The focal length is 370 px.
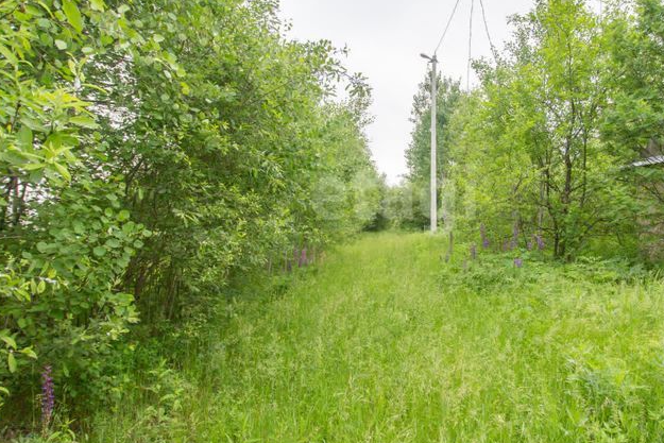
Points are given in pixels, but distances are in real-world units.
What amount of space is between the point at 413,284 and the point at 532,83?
4210mm

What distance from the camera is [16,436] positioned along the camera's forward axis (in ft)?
9.66

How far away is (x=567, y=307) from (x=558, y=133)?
367cm

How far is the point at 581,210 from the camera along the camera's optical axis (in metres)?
6.12

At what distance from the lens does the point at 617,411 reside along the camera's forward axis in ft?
6.55

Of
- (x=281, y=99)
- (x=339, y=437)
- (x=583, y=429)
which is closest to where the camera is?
(x=583, y=429)

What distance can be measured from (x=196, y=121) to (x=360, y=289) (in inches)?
166

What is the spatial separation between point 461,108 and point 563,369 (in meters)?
17.3

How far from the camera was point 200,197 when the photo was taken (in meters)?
3.61

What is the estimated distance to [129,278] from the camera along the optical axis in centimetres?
388

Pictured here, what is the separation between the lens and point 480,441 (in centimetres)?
209

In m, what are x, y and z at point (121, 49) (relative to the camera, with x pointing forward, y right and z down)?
(2.19, -1.10, -0.95)

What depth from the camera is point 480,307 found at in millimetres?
4555

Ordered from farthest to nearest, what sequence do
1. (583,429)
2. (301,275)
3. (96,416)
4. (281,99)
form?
(301,275) > (281,99) > (96,416) > (583,429)

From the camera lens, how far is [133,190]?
11.1 feet

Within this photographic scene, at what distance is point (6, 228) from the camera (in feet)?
8.47

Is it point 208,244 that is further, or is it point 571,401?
point 208,244

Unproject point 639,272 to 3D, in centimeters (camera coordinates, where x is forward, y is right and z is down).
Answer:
(491, 467, 78)

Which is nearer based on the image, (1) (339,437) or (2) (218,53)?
(1) (339,437)

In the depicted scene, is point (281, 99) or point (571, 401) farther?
point (281, 99)

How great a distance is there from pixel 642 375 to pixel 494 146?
5.57 meters

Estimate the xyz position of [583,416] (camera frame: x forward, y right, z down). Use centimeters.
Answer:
(202, 150, 115)

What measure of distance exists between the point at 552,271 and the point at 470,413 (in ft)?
12.9
